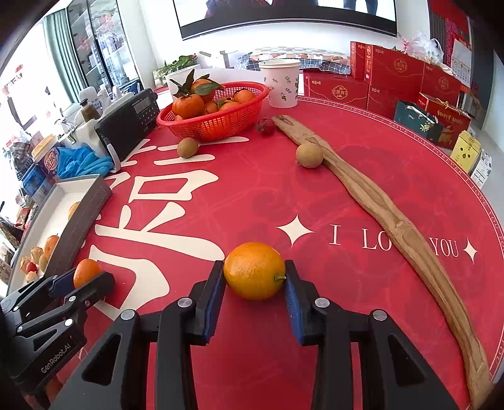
Question: Measured from the camera, what are the coordinates of the paper cup along x right, y down, z forward? Please use millimetres.
Answer: (42, -224, 244)

Question: What is the position of the whole long wooden strip in millimetres, measured from the camera along the axes x right, y down, z forward?
Answer: (118, 14, 120)

